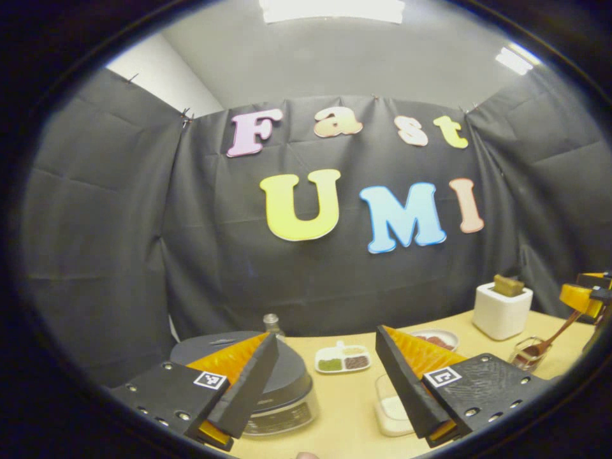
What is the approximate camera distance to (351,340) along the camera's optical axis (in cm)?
65.7

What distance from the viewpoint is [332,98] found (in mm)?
939

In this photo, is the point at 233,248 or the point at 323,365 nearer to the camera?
the point at 323,365

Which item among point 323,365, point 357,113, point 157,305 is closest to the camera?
point 323,365

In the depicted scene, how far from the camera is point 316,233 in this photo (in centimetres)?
80.4

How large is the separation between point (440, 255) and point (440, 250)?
29 millimetres

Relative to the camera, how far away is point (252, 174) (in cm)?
87.7

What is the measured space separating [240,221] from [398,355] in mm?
815

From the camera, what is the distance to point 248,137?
3.085ft

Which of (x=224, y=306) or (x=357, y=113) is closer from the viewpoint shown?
(x=224, y=306)

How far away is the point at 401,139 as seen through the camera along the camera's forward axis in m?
0.835

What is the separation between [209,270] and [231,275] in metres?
0.102

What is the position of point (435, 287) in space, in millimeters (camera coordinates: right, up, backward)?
(558, -287, -726)

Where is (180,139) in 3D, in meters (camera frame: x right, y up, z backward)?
(-0.783, 0.620, -0.956)

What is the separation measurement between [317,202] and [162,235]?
74.0cm

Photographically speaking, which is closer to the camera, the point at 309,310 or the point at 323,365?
the point at 323,365

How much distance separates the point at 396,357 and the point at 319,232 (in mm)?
722

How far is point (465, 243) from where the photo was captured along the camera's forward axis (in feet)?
2.400

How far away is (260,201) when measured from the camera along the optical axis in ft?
2.772

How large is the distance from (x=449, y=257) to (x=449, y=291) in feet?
0.597

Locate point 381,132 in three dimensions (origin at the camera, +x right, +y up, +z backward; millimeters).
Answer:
(363, 553, -855)

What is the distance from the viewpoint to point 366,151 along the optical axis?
850 mm

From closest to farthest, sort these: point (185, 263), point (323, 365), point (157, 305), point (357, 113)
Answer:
1. point (323, 365)
2. point (157, 305)
3. point (185, 263)
4. point (357, 113)
